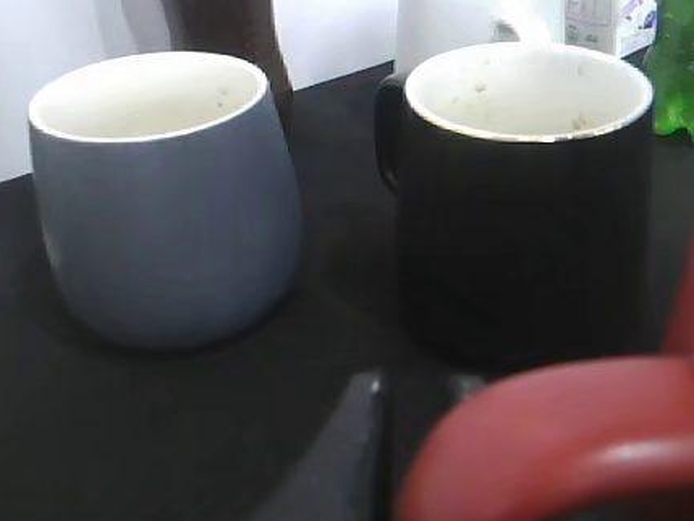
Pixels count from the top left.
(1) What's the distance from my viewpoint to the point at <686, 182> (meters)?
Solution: 0.35 meters
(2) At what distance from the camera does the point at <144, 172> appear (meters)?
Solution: 0.24 meters
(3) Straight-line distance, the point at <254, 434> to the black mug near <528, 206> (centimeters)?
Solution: 11 centimeters
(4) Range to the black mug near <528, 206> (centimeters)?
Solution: 23 centimeters
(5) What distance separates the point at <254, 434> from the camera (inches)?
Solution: 10 inches
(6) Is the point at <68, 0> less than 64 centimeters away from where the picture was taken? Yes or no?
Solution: yes
